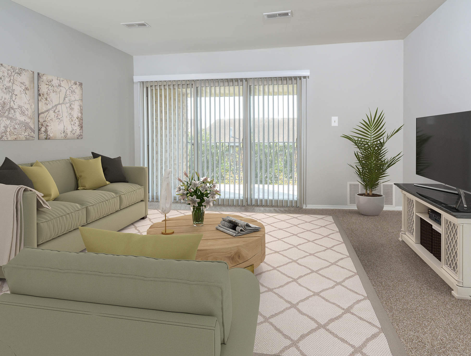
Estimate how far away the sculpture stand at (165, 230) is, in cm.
255.3
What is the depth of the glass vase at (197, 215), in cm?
287.5
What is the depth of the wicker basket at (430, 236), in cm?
292.4
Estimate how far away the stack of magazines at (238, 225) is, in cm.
275.6
